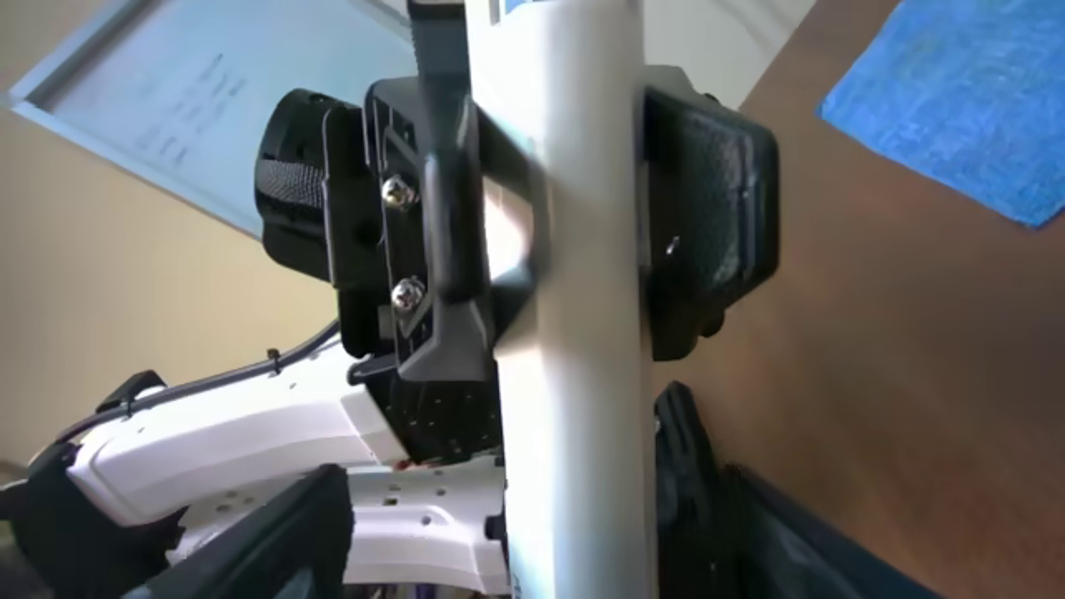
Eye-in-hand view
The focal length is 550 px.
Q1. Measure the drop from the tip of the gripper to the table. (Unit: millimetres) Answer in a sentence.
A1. To bring its tips level with the table, the hand must descend 243mm.

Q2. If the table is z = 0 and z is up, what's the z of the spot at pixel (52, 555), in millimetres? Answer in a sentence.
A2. Measured up from the table, the spot at pixel (52, 555) is at 376mm.

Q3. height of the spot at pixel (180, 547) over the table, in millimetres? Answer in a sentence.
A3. Relative to the table, the height of the spot at pixel (180, 547) is 323mm.

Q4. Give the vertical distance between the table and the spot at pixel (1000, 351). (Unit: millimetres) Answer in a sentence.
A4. Measured up from the table, the spot at pixel (1000, 351) is at 0mm.

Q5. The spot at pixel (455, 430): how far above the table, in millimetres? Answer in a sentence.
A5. Relative to the table, the height of the spot at pixel (455, 430) is 230mm.

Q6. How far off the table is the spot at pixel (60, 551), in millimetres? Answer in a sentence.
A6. The spot at pixel (60, 551) is 374mm above the table.

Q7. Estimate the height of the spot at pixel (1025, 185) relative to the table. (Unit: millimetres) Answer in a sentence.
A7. Relative to the table, the height of the spot at pixel (1025, 185) is 0mm.

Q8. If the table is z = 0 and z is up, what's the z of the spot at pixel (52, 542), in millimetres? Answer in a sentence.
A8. Relative to the table, the height of the spot at pixel (52, 542) is 379mm.

